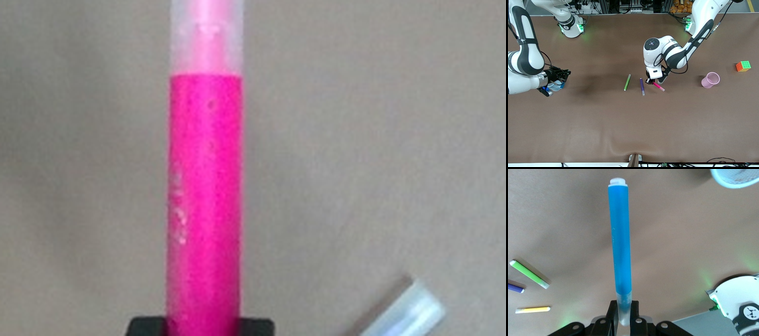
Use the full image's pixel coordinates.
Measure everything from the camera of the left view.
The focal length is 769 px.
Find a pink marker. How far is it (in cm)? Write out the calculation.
Pixel: (204, 218)
Edges: (169, 233), (242, 236)
Apparent size = sqrt((242 - 169)**2 + (236 - 233)**2) = 73 px
Actual size ~ 1.5 cm
Depth = focal length * actual size / apparent size = 769 * 1.5 / 73 = 15.8 cm
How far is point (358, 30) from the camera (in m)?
0.273
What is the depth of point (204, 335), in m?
0.149
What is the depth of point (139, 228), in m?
0.270
